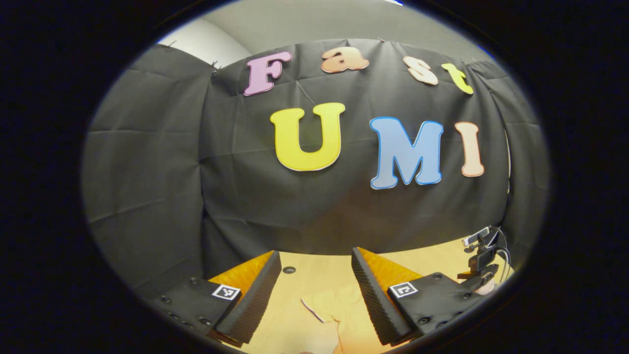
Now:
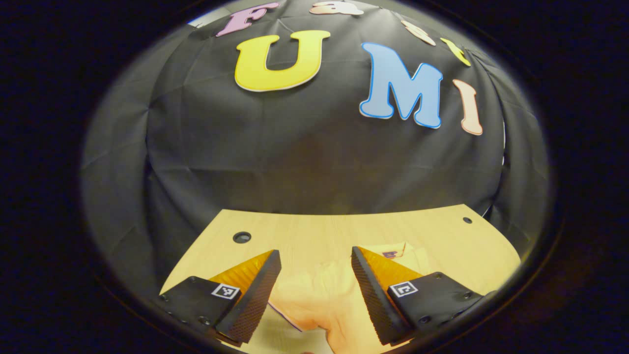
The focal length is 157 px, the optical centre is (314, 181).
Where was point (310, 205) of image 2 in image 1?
[338, 249]
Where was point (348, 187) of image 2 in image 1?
[365, 236]
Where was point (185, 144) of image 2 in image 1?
[241, 203]
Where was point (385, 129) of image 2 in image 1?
[392, 193]
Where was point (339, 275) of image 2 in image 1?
[351, 293]
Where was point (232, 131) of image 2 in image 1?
[281, 198]
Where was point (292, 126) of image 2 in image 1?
[324, 197]
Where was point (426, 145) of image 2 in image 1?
[428, 198]
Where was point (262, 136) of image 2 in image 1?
[304, 204]
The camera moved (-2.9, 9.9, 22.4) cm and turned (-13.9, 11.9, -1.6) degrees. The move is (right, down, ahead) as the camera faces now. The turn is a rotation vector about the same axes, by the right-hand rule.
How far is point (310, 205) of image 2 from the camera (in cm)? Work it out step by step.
Match in image 1: (338, 249)
Lens distortion: too large to triangulate
Depth by eye ≈ 52.5 cm
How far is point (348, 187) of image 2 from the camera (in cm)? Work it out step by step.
Match in image 1: (365, 236)
Lens distortion: too large to triangulate
Depth by eye ≈ 50.6 cm
